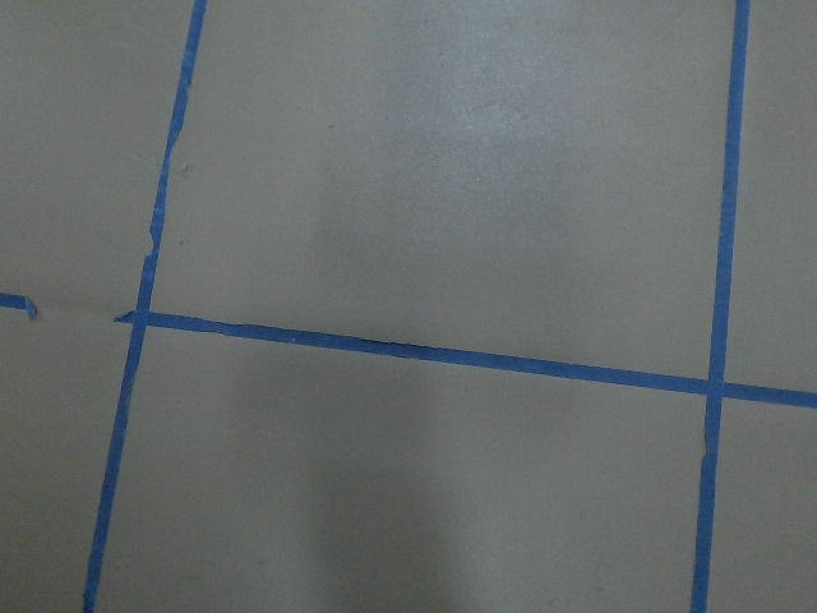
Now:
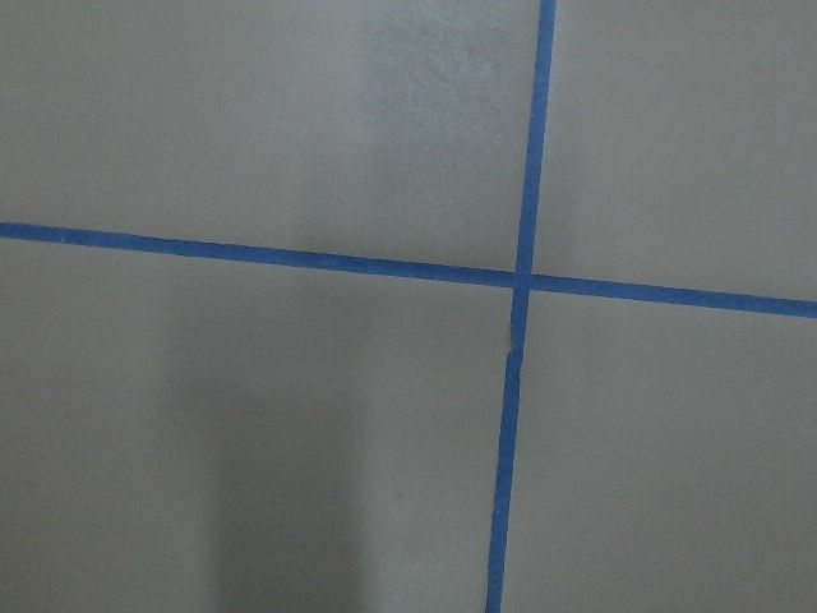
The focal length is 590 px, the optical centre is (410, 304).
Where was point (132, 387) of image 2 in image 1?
[354, 477]
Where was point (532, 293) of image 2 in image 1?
[725, 400]
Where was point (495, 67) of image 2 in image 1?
[686, 189]
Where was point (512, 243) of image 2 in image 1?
[705, 353]
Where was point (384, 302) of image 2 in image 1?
[586, 405]
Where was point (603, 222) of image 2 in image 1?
[791, 335]
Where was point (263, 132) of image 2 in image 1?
[473, 246]
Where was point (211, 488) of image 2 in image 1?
[426, 574]
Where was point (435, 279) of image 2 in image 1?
[633, 384]
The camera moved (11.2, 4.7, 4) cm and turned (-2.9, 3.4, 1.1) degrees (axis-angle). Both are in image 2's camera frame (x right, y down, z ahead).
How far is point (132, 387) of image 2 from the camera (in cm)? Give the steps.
Match in image 1: (354, 477)
Lens distortion: small
Without the rotation = (354, 477) rotated by (2.9, -3.4, -1.1) degrees = (322, 447)
Parallax in x = 322 - 132 = 190 px
Pixels from centre = 322 - 410 = -88 px
Depth = (focal length · move right - pixels from centre · move ahead) / parallax = (590 · 11.2 - (-88) · 4) / 190 = (6608 - (-352)) / 190 = 6960 / 190 = 36.6 cm
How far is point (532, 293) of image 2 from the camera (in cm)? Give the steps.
Match in image 1: (725, 400)
Lens distortion: small
Without the rotation = (725, 400) rotated by (2.9, -3.4, -1.1) degrees = (681, 362)
Parallax in x = 681 - 532 = 149 px
Pixels from centre = 681 - 410 = 271 px
Depth = (focal length · move right - pixels from centre · move ahead) / parallax = (590 · 11.2 - 271 · 4) / 149 = (6608 - 1084) / 149 = 5524 / 149 = 37.1 cm
